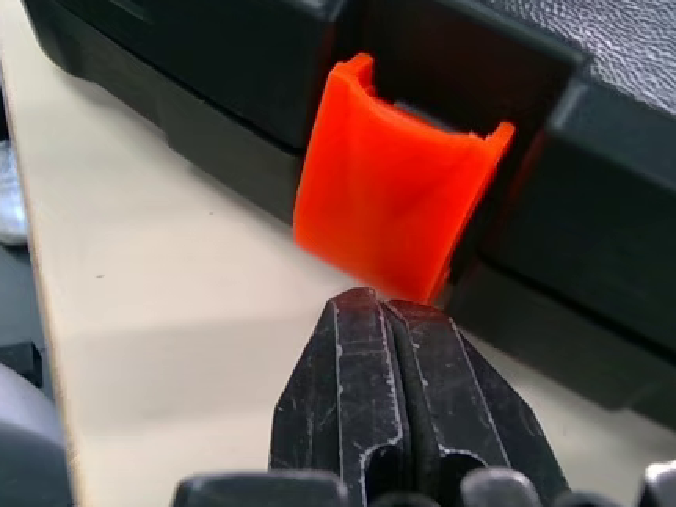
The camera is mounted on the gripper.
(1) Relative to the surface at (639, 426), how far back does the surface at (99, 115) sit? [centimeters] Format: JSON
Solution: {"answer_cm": 4.3}
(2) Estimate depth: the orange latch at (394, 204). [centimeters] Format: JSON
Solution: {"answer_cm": 10.0}
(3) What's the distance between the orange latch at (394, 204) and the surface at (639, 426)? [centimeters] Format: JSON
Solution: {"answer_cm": 7.1}
